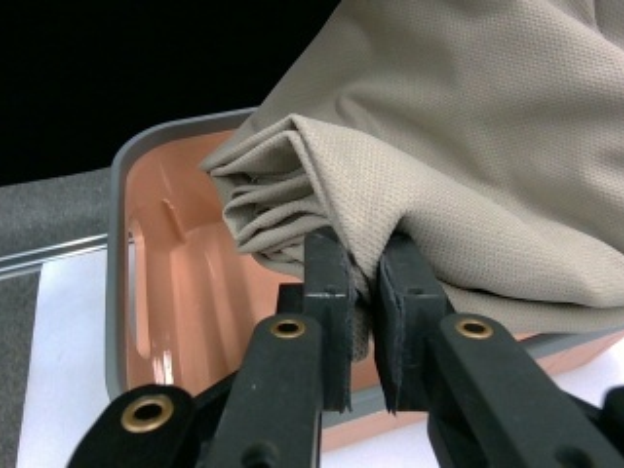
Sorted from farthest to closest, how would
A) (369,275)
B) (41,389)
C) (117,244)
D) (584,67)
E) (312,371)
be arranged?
(41,389)
(117,244)
(584,67)
(369,275)
(312,371)

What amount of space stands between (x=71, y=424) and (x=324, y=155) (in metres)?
0.22

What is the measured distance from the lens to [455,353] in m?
0.06

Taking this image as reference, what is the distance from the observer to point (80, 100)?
1.00 meters

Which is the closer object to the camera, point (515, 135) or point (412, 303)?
point (412, 303)

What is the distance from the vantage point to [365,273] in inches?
3.66

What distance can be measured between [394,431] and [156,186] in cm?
20.0

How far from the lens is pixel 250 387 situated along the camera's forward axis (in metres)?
0.06

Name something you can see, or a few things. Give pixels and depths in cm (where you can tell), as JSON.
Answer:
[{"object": "bin", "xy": [188, 293], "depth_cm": 27.8}, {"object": "folded cloth", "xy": [449, 166]}]

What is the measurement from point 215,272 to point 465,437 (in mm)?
244

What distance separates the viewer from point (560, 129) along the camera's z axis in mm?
124

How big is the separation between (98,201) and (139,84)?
451 millimetres

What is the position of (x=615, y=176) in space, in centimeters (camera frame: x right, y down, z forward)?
(8.5, -1.6, 11.7)

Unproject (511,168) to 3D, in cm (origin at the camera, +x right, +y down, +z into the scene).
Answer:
(6.4, -2.1, 13.5)

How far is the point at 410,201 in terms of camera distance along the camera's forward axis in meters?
0.10

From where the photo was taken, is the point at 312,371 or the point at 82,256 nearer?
the point at 312,371

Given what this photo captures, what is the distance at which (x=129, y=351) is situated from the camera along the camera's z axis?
170mm

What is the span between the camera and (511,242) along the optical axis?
0.10 meters
